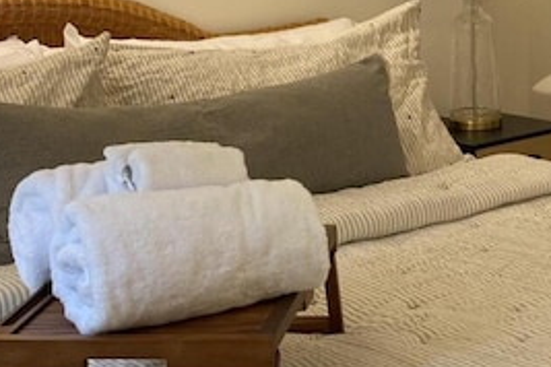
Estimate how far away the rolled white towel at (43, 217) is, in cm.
186.7
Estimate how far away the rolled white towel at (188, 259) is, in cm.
170.9
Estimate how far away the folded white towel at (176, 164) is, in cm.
191.0
